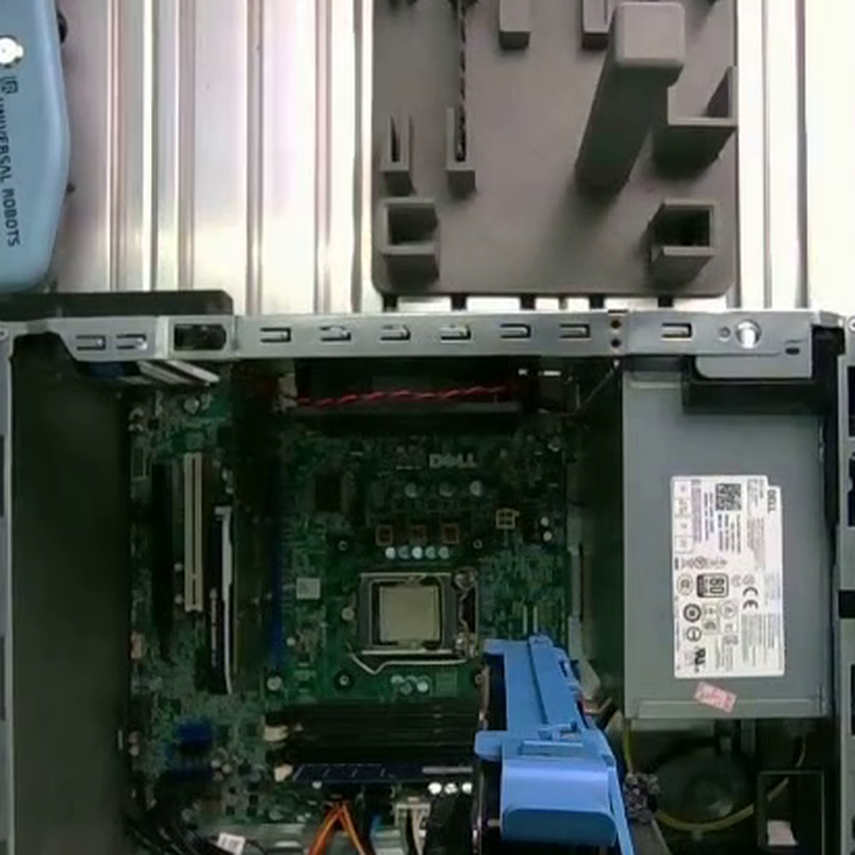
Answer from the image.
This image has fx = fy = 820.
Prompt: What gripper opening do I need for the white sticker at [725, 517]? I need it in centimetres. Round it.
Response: Approx. 4 centimetres.

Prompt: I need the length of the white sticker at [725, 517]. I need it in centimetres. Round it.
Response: Approx. 8 centimetres.

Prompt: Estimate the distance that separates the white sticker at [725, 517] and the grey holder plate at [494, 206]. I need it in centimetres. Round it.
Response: Approx. 25 centimetres.

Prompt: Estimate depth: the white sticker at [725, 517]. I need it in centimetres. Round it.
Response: Approx. 32 centimetres.

